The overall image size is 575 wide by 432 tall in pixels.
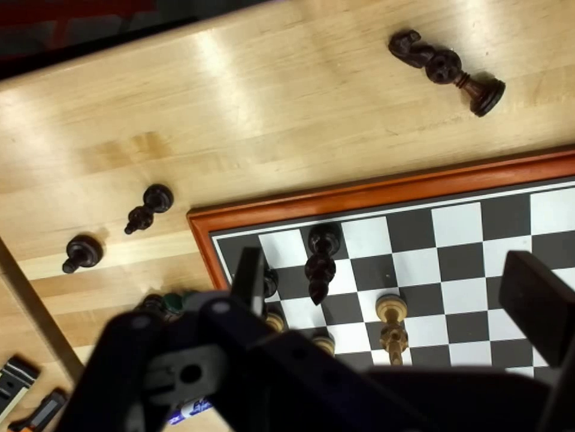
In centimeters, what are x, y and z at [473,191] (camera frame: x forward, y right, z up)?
(36.5, 15.7, 2.1)

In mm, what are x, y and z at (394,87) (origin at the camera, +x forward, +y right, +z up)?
(351, 86, 103)

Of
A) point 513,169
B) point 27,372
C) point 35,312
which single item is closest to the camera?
point 513,169

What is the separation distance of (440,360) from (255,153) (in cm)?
28.7

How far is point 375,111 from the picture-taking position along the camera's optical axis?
0.362 metres

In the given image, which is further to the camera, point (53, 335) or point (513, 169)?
point (53, 335)

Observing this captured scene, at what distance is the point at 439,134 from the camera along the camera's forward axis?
36.2 centimetres

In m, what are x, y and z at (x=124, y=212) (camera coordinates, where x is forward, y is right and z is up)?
(0.450, -0.164, 0.004)

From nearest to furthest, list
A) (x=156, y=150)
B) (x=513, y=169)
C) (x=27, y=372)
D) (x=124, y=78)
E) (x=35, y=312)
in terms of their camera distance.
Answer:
(x=513, y=169) → (x=124, y=78) → (x=156, y=150) → (x=35, y=312) → (x=27, y=372)

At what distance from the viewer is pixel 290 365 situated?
0.086 meters

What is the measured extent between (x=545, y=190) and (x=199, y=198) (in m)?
0.306

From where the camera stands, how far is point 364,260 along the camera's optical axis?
0.411 m

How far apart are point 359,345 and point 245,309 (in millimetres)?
376

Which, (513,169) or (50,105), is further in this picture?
(50,105)

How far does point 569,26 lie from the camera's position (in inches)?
12.24

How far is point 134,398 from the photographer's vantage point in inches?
3.33

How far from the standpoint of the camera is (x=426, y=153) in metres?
0.371

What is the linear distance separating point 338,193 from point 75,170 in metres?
0.257

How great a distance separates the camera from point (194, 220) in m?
0.425

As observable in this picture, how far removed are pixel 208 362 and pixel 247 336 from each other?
17mm

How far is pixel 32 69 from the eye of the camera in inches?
15.93

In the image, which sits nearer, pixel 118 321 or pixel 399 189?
pixel 118 321

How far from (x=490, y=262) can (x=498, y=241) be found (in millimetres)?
22
